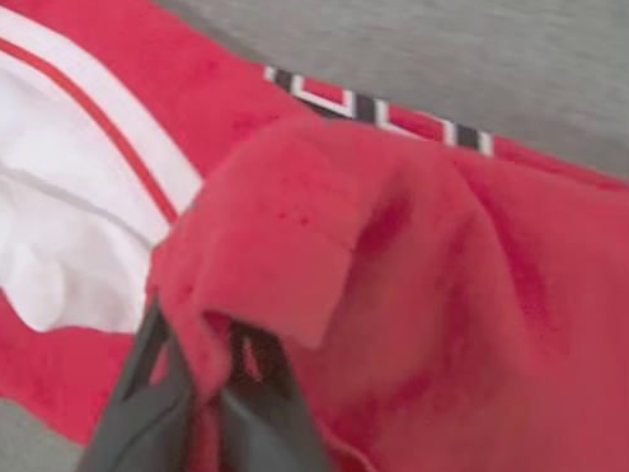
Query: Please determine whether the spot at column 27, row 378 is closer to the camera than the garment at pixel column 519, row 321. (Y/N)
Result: N
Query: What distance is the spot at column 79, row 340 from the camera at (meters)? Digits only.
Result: 0.189
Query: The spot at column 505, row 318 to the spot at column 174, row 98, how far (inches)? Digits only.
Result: 4.1
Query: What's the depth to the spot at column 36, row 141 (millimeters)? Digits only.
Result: 185
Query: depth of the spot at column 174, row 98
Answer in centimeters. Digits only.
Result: 17.8
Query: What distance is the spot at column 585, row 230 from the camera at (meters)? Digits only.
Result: 0.154
